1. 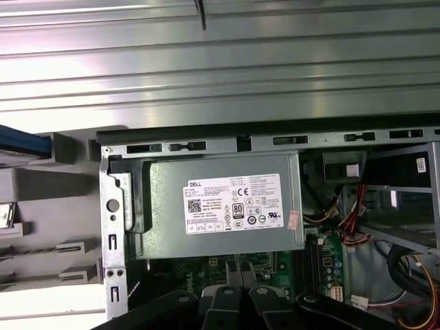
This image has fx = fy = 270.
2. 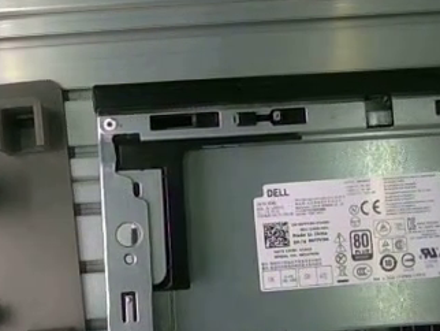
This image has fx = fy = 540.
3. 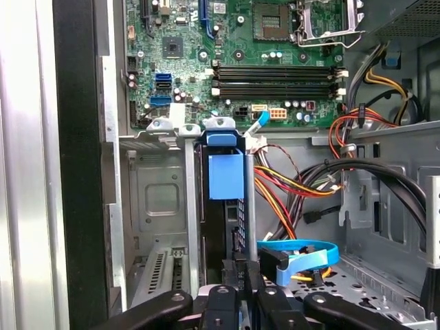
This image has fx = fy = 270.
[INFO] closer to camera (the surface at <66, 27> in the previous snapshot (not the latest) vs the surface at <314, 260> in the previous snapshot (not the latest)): the surface at <314, 260> in the previous snapshot (not the latest)
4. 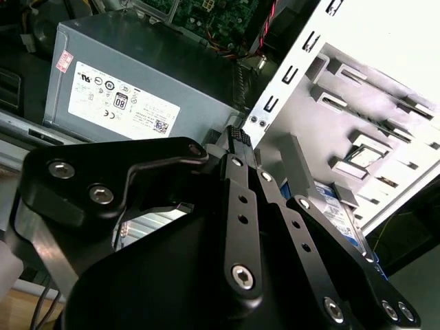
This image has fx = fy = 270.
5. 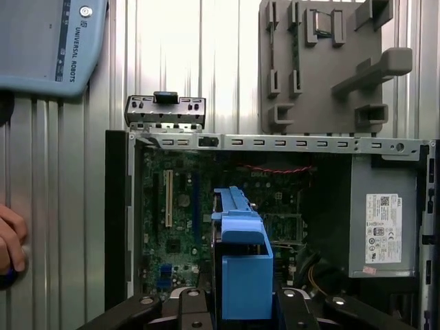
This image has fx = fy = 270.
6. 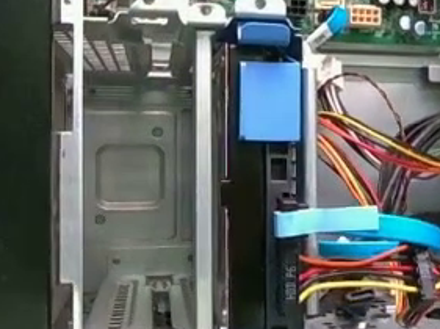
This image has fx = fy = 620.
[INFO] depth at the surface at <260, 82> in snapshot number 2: 21.5 centimeters
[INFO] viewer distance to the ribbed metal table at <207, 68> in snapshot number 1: 38.1 centimeters
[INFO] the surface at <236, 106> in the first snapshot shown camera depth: 37.9 centimeters
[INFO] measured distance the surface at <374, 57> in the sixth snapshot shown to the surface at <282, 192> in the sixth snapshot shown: 18.3 centimeters
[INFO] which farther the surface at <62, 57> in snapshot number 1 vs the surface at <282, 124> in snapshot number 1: the surface at <62, 57> in snapshot number 1
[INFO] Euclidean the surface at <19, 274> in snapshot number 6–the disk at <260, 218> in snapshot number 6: 7.6 centimeters
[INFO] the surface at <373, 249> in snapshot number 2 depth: 22.8 centimeters
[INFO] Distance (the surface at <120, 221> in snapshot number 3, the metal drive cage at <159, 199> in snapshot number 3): 16.4 centimeters
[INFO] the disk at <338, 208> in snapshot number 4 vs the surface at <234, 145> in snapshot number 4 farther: the disk at <338, 208> in snapshot number 4
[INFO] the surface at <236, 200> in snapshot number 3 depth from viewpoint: 16.4 centimeters
